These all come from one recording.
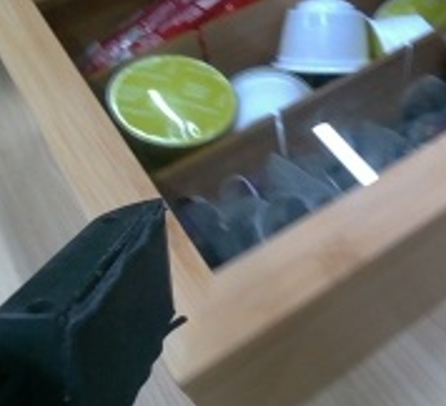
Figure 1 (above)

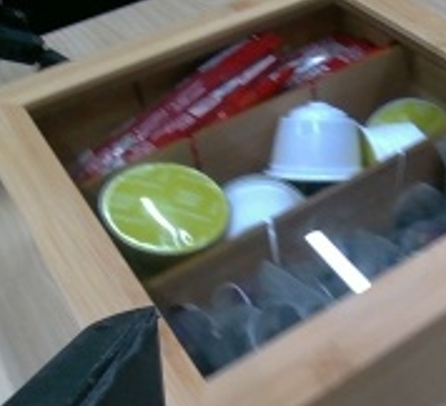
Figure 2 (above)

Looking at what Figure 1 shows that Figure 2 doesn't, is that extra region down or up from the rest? down
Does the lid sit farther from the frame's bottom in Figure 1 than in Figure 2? yes
